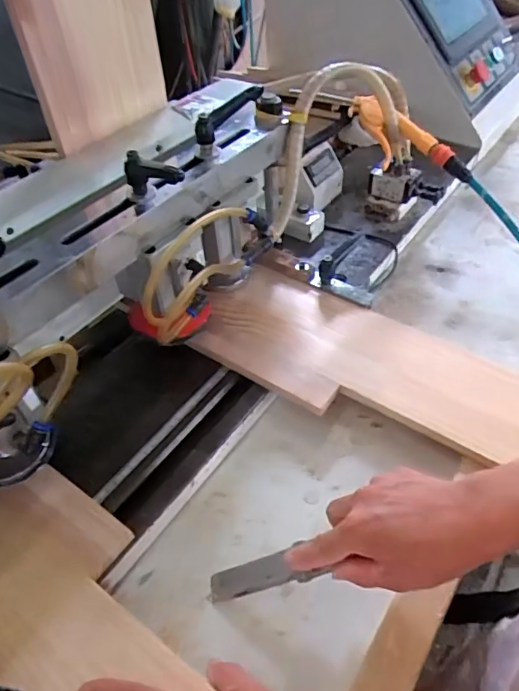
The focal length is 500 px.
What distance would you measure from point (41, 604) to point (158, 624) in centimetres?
9.5

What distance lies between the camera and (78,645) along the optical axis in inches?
15.09

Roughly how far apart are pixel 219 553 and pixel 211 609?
1.84 inches

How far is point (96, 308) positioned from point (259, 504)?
28.8 centimetres

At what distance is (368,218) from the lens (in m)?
0.768

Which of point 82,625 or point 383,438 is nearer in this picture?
point 82,625

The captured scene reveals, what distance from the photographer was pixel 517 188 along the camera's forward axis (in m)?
0.871

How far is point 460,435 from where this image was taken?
0.491 metres

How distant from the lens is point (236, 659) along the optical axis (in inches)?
15.81

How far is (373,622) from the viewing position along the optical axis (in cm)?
40.0

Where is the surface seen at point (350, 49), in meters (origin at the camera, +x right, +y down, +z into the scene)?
(0.177, -0.575, 0.963)

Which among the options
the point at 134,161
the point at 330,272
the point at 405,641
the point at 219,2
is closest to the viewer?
the point at 405,641

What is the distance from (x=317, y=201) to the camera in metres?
0.763

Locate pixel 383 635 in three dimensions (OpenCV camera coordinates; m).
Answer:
(0.097, 0.227, 0.393)

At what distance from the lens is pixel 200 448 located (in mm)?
514

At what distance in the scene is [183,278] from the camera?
526mm

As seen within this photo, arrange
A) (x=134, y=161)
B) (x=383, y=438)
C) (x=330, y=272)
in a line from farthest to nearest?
1. (x=330, y=272)
2. (x=383, y=438)
3. (x=134, y=161)

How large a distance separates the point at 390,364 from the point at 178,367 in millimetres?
243

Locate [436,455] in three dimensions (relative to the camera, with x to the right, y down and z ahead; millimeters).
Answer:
(186, 116, 524)

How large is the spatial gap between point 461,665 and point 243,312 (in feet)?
1.418

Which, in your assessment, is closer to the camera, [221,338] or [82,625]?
[82,625]

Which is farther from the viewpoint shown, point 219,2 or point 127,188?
point 219,2

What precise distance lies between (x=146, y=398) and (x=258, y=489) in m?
0.164
